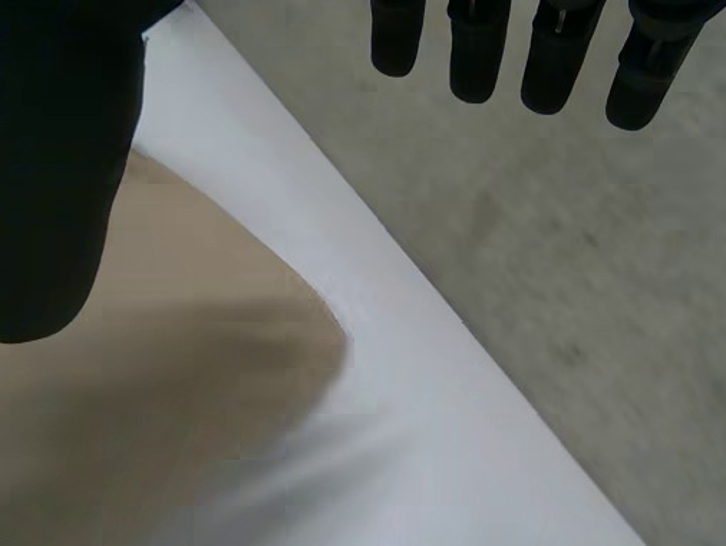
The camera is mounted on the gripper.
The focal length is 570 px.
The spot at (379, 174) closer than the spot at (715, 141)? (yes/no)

no

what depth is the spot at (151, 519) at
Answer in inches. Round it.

8 inches

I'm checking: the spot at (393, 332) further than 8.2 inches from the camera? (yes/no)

yes

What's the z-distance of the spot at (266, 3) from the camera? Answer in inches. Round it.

33 inches

